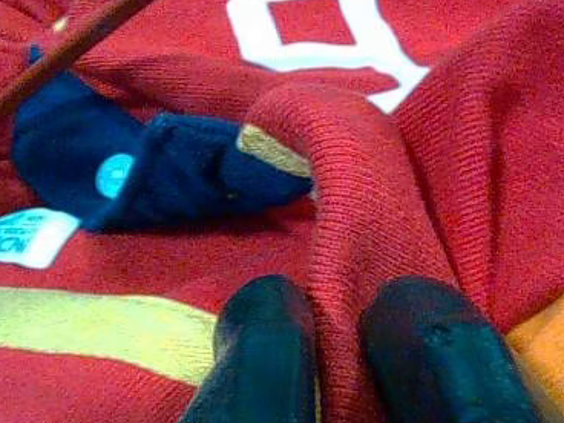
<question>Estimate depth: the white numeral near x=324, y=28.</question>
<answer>About 19.2 centimeters.</answer>
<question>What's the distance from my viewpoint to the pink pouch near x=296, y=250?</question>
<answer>There isn't a pink pouch in this view.</answer>
